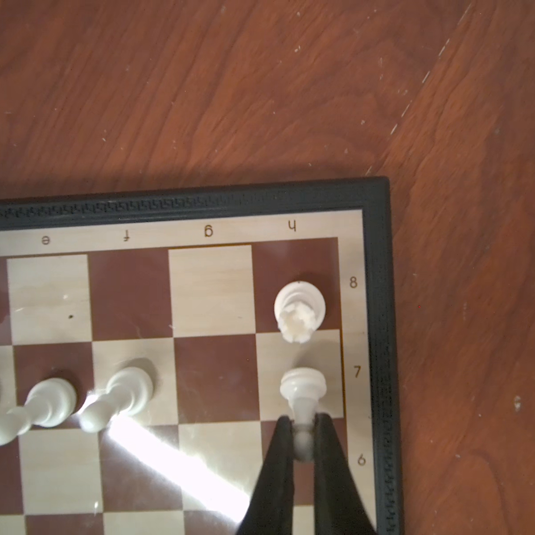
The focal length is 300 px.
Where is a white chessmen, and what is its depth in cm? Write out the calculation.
Location: (298, 305)
Opposite edges: (299, 281), (299, 342)
Size in pixels = 342 − 281 = 61 px
Physical size ≈ 2.1 cm
Depth = focal length × physical size / size in pixels = 300 × 2.1 / 61 = 10.3 cm
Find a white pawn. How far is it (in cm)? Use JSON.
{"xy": [51, 398], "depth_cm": 10.8}
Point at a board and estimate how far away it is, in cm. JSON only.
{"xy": [146, 279], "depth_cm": 11.3}
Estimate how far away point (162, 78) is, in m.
0.128
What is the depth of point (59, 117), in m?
0.129
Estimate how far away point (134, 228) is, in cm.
11.3
